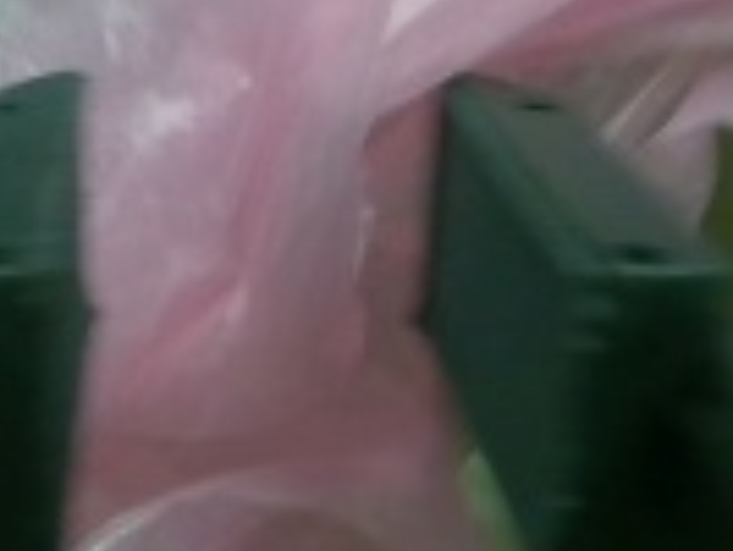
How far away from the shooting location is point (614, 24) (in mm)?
109

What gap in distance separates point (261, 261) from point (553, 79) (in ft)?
0.103

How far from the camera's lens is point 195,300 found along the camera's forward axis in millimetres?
102

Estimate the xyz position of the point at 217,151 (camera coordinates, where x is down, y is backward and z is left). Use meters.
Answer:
(-0.011, -0.104, 0.013)

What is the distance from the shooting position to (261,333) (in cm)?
10.3

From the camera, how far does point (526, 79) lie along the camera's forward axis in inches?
4.34

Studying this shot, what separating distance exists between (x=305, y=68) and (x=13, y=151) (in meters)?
0.029

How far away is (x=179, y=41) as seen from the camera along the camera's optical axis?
0.354ft

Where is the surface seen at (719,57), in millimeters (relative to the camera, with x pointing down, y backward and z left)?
(-20, -112, -31)

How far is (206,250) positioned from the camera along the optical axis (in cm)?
10.2

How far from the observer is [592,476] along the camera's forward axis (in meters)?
0.080

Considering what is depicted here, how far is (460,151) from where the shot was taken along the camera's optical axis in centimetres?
9.6

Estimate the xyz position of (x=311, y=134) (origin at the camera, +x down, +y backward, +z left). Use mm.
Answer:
(-12, -104, 5)

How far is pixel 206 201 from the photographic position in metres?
0.103
